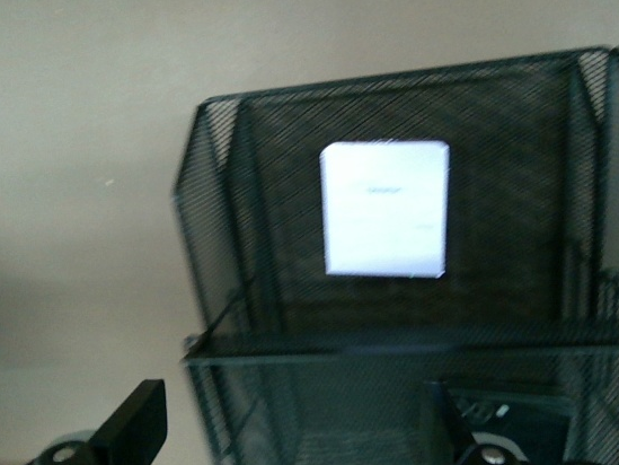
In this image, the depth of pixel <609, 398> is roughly 0.26 m.
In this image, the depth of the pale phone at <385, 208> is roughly 0.26 m.
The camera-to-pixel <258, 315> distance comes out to 0.35 m.
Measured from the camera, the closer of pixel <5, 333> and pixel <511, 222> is pixel <511, 222>.
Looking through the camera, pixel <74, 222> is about 0.41 m away.
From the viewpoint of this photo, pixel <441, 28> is 0.30 m away.
